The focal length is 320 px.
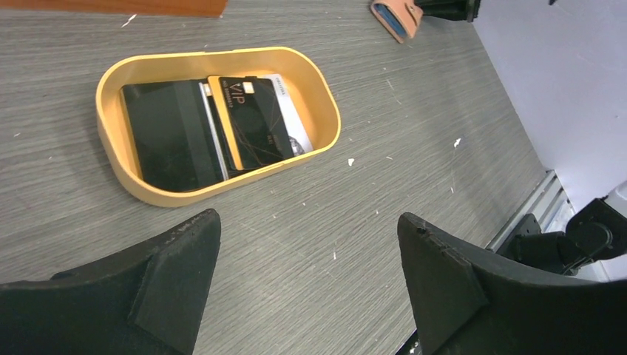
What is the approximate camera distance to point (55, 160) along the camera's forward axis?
203 mm

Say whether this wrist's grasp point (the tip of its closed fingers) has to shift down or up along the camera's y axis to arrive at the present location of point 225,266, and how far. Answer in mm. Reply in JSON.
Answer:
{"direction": "down", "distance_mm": 49}

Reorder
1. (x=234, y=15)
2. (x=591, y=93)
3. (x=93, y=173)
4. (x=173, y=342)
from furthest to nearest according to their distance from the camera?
(x=591, y=93)
(x=234, y=15)
(x=93, y=173)
(x=173, y=342)

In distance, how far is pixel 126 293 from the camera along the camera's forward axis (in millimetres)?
74

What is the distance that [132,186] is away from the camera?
0.196 metres

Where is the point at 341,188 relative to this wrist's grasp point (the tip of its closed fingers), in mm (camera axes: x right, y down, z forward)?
(32, -8, 184)

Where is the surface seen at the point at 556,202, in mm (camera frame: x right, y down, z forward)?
(491, 45, 638)

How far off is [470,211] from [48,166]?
0.474m

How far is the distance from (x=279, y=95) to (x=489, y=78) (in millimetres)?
522

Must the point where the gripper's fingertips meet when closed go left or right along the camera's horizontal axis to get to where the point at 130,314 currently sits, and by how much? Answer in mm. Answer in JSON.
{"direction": "left", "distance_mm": 41}

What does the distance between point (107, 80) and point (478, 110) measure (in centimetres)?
56.4

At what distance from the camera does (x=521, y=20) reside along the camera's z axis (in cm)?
63.1

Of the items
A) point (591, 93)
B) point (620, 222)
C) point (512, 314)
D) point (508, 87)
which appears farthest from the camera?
point (508, 87)

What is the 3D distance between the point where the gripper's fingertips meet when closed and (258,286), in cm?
13.2

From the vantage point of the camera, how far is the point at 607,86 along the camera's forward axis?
0.579 m

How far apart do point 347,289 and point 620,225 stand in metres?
0.345

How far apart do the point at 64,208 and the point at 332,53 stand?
310 millimetres

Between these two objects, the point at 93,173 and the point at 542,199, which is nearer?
the point at 93,173

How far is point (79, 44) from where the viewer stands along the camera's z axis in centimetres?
23.1

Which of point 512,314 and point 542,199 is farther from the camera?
point 542,199

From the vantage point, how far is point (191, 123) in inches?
9.39

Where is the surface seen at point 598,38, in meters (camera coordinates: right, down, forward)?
(0.508, -0.252, 0.564)

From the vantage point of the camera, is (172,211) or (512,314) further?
(172,211)

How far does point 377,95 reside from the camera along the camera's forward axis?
0.412 meters

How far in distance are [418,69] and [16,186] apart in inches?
19.11

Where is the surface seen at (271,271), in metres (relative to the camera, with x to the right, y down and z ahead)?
(-0.034, 0.076, 0.265)

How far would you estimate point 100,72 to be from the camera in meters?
0.234
